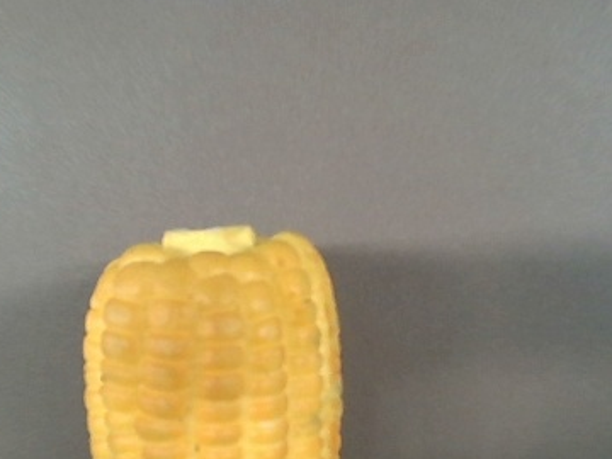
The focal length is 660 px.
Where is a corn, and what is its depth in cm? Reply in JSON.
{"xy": [211, 327], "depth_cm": 10.8}
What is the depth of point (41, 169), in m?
0.166
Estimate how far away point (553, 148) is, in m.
0.163
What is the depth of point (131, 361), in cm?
10.8
